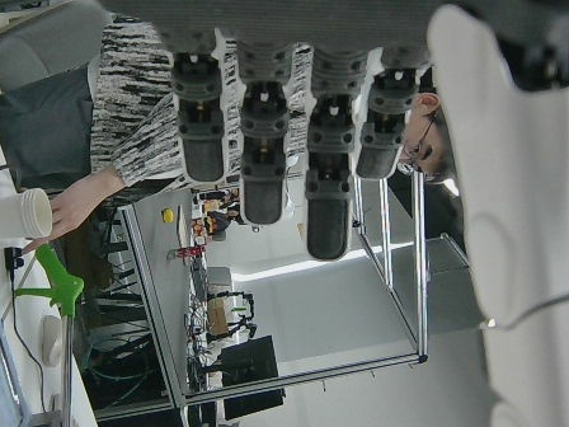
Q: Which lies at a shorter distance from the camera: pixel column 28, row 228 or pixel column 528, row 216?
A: Closer: pixel column 528, row 216
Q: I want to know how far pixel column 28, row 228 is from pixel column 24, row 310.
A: Estimated: 10.7 inches.
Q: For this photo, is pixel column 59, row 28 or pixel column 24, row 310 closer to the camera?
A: Pixel column 24, row 310 is in front.
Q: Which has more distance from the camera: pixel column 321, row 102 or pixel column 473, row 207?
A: Pixel column 321, row 102, by depth.
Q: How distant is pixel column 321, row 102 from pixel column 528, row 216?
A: About 4.6 inches, straight-line.
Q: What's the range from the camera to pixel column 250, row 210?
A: It's roughly 8.4 inches from the lens.
